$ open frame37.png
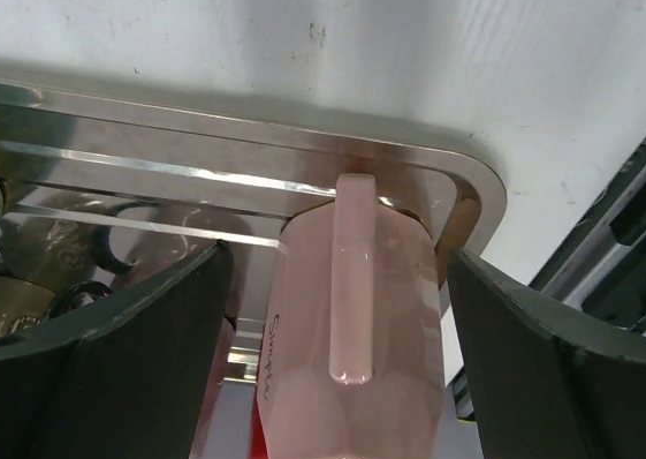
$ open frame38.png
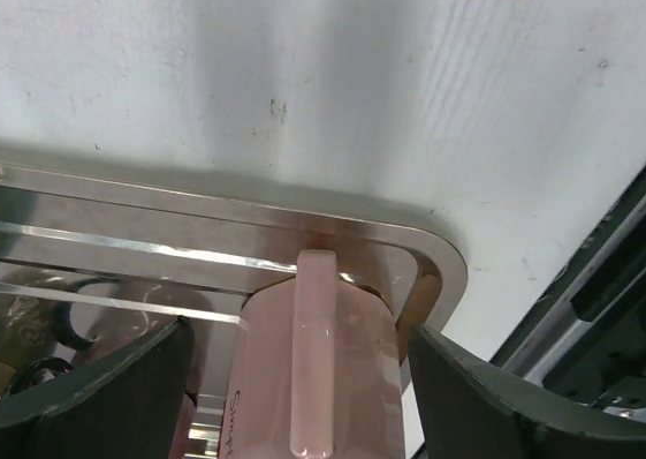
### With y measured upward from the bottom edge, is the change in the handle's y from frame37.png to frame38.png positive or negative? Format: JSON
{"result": "negative"}

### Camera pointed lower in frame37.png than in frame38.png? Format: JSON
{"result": "yes"}

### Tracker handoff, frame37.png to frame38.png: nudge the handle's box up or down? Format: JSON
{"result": "down"}

